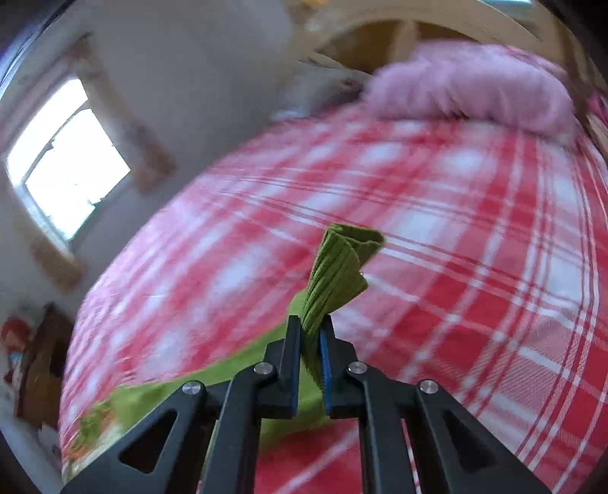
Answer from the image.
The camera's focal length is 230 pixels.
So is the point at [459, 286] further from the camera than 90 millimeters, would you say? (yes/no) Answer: yes
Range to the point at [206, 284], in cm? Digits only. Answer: 37.3
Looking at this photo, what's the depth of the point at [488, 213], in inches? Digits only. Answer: 8.5
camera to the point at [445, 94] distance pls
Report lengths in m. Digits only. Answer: 0.398
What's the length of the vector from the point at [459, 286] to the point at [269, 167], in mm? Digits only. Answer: 613
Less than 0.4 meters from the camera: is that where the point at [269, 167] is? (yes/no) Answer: no
